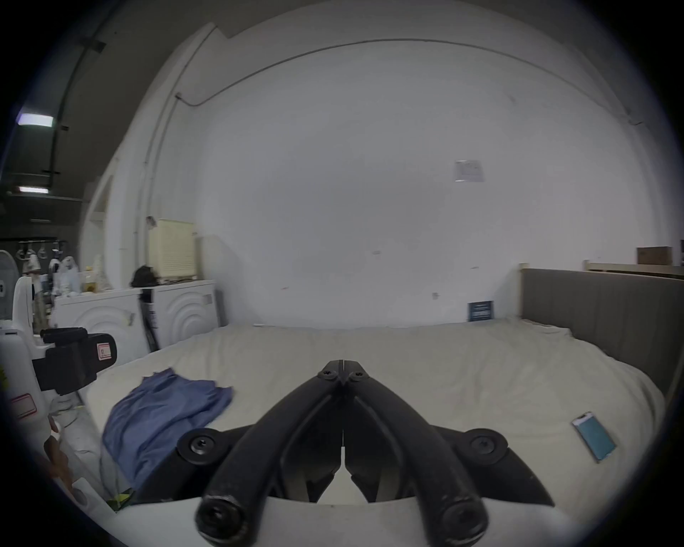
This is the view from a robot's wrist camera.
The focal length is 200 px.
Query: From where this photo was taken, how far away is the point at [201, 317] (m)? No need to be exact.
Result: Roughly 1.22 m.
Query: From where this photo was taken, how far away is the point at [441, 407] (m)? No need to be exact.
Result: Roughly 0.40 m.
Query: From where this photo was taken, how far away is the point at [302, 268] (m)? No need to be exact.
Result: Roughly 1.34 m.
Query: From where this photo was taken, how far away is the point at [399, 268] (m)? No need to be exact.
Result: Roughly 1.19 m.
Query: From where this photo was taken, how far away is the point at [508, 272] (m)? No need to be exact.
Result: Roughly 1.01 m.
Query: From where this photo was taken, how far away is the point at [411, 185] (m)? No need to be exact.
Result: Roughly 1.14 m.
